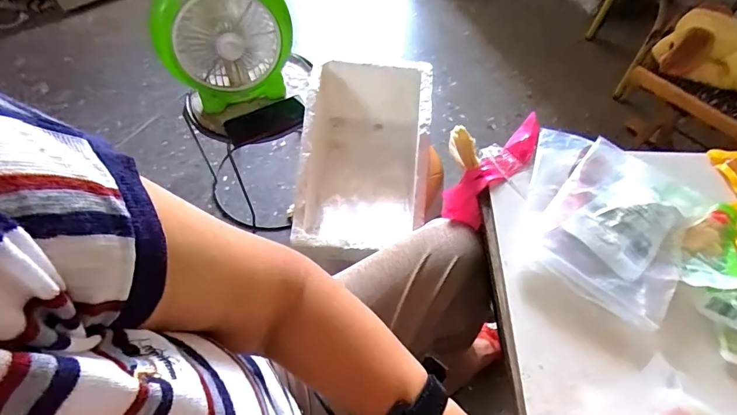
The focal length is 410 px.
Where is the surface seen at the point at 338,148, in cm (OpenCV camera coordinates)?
(-6.1, -11.8, 82.5)

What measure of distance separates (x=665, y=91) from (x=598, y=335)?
643mm

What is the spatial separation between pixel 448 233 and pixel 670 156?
0.308 meters

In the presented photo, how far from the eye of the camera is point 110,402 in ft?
0.521

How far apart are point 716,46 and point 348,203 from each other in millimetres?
803

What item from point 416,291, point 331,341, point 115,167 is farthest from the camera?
point 416,291

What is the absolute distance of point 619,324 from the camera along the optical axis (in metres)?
0.416

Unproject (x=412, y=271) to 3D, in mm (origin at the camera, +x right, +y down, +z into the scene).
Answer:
(49, 71, 456)

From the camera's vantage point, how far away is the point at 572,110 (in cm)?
169.4

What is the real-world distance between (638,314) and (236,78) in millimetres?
870

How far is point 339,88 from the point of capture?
0.789 meters

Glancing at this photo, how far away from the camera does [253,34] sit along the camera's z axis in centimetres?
76.3

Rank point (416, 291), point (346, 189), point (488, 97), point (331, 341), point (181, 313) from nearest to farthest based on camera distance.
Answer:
point (181, 313) < point (331, 341) < point (416, 291) < point (346, 189) < point (488, 97)

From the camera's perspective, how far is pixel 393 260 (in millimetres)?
466

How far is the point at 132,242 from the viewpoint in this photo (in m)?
0.183

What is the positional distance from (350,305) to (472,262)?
209 millimetres

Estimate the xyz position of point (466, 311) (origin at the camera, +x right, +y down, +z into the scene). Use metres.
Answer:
(0.117, 0.125, 0.491)

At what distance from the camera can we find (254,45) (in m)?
0.812

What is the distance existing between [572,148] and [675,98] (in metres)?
0.503

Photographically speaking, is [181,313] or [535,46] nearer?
[181,313]

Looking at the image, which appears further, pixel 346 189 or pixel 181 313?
pixel 346 189

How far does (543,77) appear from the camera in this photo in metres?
1.664
